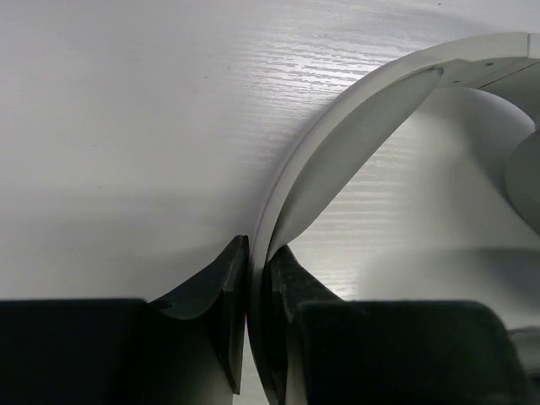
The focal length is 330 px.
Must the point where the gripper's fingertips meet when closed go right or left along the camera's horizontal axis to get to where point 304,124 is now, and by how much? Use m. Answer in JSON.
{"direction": "right", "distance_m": 0.020}

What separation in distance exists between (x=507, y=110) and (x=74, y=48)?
0.199 metres

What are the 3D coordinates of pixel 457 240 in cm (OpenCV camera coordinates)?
(9.5, 1.7, 16.8)

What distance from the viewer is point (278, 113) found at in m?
0.149

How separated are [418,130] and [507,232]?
0.238ft

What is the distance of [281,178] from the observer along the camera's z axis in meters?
0.112

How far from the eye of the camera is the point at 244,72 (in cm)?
14.4

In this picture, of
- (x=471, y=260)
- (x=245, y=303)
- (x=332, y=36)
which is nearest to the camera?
(x=245, y=303)

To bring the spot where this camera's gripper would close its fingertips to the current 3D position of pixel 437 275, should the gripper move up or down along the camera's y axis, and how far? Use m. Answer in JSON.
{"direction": "down", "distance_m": 0.019}

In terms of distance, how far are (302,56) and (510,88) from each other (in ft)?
0.283

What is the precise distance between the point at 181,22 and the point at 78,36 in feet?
0.140

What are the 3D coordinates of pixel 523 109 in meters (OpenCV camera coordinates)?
(0.109, -0.043, 0.142)

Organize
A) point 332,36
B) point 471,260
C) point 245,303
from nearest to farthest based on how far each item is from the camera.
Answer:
1. point 245,303
2. point 332,36
3. point 471,260

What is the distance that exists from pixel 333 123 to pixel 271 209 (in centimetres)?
3.5

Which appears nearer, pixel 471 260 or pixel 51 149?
pixel 51 149

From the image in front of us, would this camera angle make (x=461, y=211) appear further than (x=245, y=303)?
Yes

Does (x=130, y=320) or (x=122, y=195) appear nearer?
(x=130, y=320)

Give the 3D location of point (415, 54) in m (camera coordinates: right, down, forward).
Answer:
(0.048, -0.051, 0.110)

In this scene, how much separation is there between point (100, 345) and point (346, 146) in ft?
0.330

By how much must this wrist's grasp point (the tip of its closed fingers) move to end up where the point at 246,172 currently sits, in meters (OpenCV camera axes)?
(-0.006, -0.032, 0.002)

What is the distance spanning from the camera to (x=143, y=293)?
0.507 feet

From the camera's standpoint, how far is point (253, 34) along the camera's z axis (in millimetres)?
142

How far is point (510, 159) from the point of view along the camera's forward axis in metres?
0.153

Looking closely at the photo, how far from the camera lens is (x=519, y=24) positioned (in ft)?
0.507

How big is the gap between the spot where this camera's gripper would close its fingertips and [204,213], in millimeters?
29

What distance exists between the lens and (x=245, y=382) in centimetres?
16.7

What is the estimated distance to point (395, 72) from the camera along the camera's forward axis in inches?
4.33
